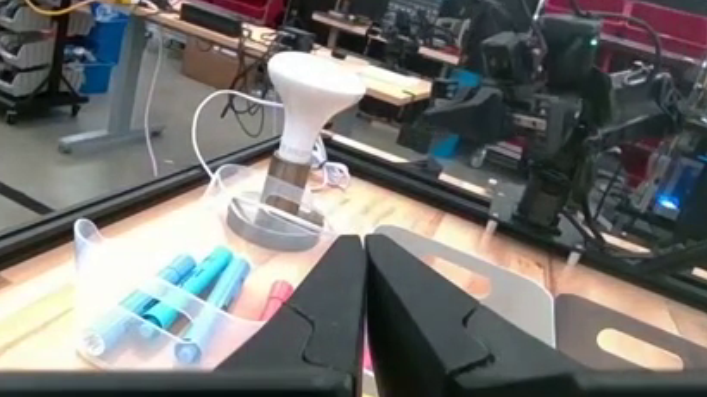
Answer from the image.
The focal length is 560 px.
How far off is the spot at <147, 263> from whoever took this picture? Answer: 44.7 cm
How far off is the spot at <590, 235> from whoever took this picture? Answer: 76.1 cm
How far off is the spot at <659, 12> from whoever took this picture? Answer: 397.4 cm
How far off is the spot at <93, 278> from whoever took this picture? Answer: 30.8 cm
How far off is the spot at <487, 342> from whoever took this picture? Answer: 6.7 cm
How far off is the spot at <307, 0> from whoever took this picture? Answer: 457.2 cm
